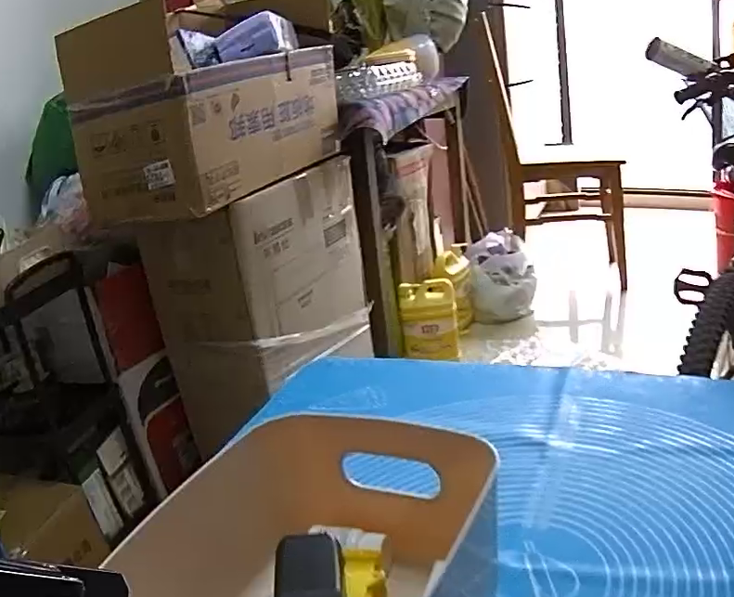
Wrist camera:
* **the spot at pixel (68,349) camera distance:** 52.4 inches
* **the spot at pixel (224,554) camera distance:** 19.0 inches
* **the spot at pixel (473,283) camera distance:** 80.3 inches
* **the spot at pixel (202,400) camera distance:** 54.2 inches
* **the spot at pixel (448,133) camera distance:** 84.6 inches
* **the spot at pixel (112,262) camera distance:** 52.9 inches
